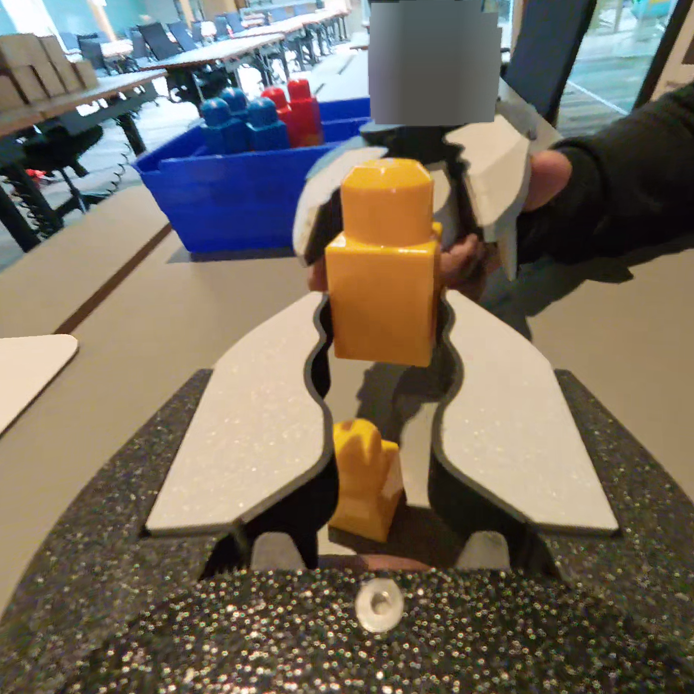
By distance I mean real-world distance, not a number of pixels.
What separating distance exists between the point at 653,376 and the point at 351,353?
220 mm

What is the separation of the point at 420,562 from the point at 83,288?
431 mm

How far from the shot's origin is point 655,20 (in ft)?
11.059

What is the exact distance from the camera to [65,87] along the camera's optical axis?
7.538 feet

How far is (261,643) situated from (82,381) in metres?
0.338

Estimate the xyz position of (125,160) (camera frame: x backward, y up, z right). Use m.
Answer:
(-3.540, 1.591, -1.839)

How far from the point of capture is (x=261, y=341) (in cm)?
10.6

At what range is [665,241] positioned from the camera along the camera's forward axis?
32.9 cm

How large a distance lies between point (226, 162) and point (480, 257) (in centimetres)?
27.0

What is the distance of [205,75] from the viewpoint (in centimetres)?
397.8

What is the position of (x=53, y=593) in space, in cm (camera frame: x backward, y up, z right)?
(-5.9, -3.3, -3.9)

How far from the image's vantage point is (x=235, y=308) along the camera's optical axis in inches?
14.63

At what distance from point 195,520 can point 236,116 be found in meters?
0.496

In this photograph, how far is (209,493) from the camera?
7.1cm

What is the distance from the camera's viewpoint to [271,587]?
54 millimetres

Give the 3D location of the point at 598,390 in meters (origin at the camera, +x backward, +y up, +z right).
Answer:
(-0.238, -0.026, 0.157)

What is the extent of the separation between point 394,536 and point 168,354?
23.3 centimetres

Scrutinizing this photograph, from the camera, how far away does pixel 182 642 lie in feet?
0.164
